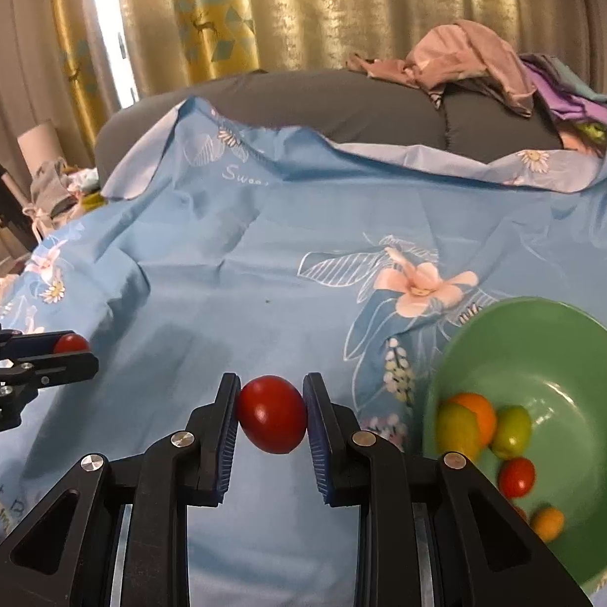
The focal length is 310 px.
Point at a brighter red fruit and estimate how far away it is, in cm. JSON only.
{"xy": [271, 409], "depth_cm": 10.0}
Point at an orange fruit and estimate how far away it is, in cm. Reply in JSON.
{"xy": [475, 402], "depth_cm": 15.8}
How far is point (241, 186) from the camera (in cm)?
50.8
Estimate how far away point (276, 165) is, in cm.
49.1
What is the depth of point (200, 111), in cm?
48.2
